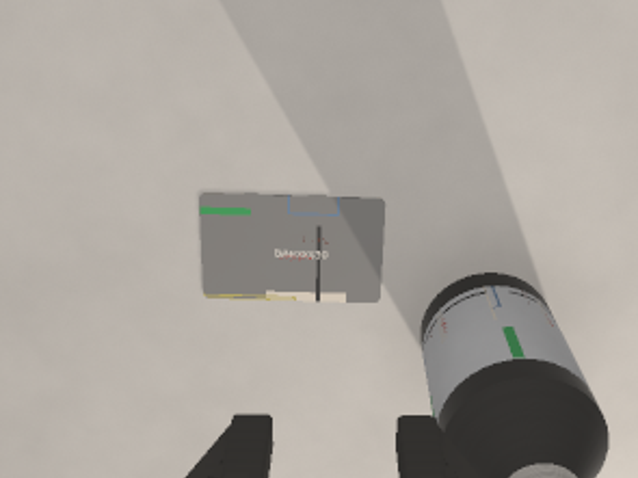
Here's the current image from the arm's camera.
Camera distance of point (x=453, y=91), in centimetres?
Roughly 34.6 centimetres.

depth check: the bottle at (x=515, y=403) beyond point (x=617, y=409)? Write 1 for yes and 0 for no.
0

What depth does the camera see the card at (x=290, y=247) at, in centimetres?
Roughly 37.5 centimetres.

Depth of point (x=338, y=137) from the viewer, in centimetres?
Roughly 35.5 centimetres.

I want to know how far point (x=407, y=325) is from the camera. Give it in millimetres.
Roughly 390 millimetres.

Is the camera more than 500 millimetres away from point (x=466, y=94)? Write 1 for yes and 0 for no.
0

